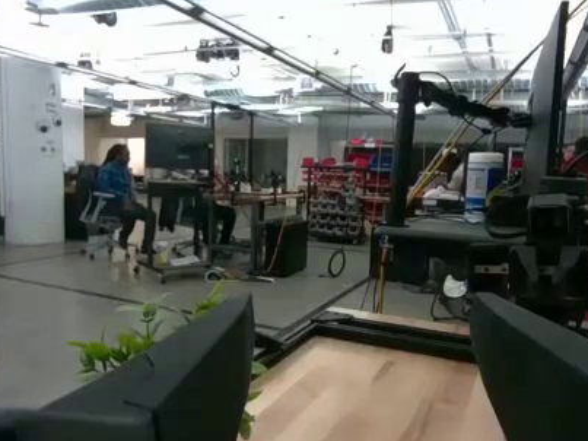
viewer distance to the surface at [409, 411] (metres):
0.55
the surface at [151, 218] vs the surface at [115, 357] closest:
surface at [115, 357]
the surface at [495, 31] or the surface at [467, 342] farther away:
surface at [495, 31]
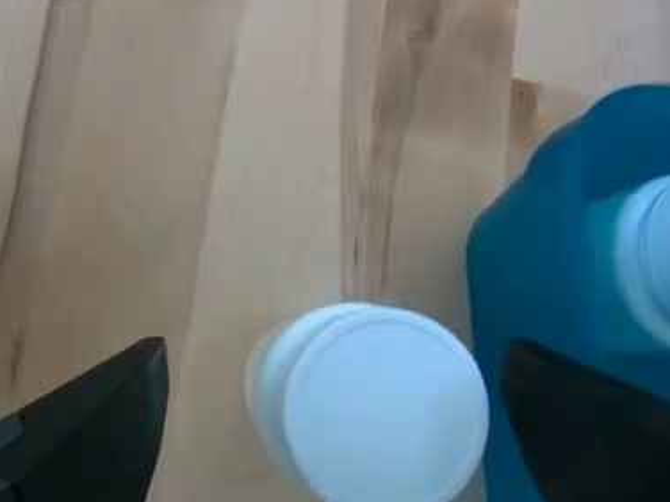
viewer distance to the surface at [127, 66] (metres):
0.17
the surface at [13, 442] vs the surface at [526, 132] closest:
surface at [13, 442]
the surface at [533, 193] or the surface at [325, 210] farther away:
surface at [325, 210]
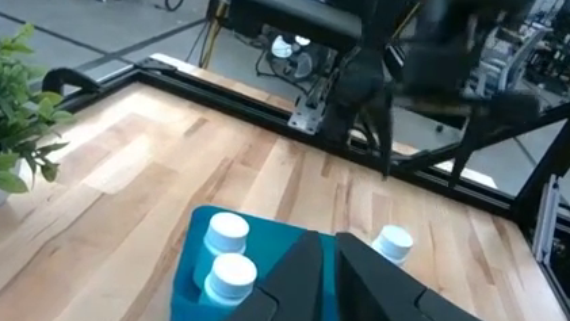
viewer distance to the surface at [234, 278] (metres):
0.34
the surface at [152, 286] vs the surface at [515, 255] closest:
surface at [152, 286]
the surface at [121, 320] or the surface at [92, 34] farther away:
surface at [92, 34]
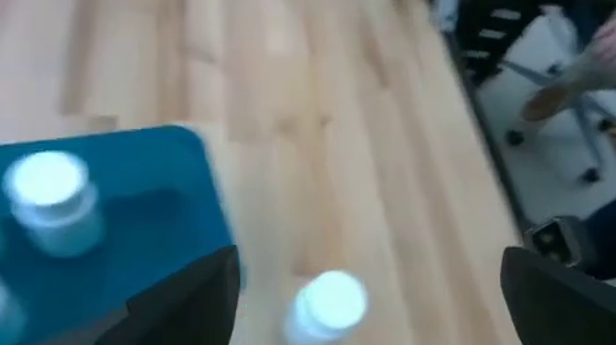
viewer distance to the surface at [177, 337] (metres):
0.07
the surface at [455, 302] vs the surface at [540, 150] closest:
surface at [455, 302]
the surface at [210, 333] or the surface at [111, 224] farther away:
surface at [111, 224]
